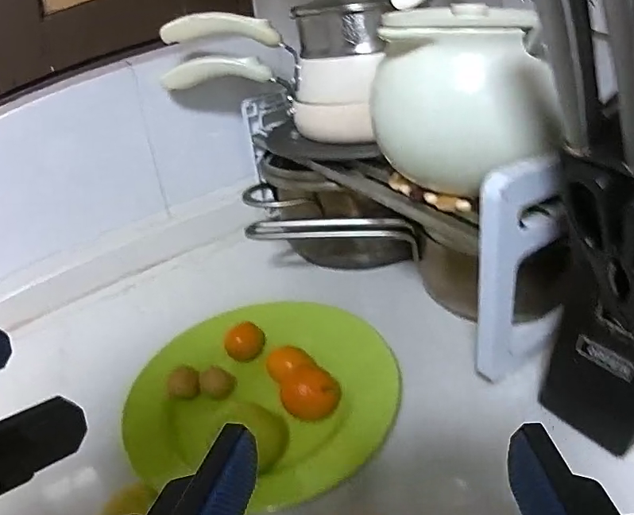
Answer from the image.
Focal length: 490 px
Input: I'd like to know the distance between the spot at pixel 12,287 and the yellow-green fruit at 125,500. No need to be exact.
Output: Around 400 millimeters, point to point.
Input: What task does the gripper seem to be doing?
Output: It seems to be picking up fruit from a plate or placing fruit on it.
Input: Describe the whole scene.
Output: A gripper is over a white kitchen counter, near a green plate holding several round fruits. Behind the plate, pots and pans are stacked on and under a rack, including a pale rounded pot with a lid. A black holder stands at the right, and pale tiles cover the wall.
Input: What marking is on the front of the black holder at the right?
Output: A small rectangular label
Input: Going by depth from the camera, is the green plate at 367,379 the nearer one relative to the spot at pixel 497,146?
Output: No
